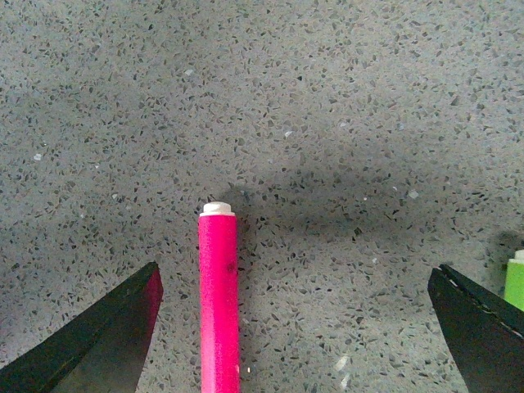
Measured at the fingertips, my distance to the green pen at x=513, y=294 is 0.085 metres.
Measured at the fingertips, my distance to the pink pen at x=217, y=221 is 0.044 metres.
